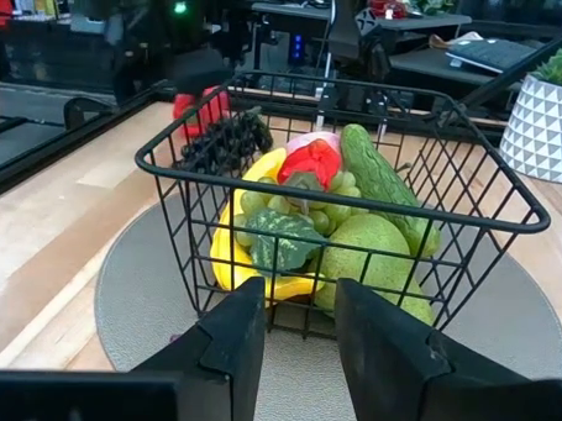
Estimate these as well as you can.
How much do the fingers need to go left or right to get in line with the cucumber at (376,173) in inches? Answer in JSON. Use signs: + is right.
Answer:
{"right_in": 3.1}
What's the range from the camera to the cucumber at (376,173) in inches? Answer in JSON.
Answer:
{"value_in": 12.8}
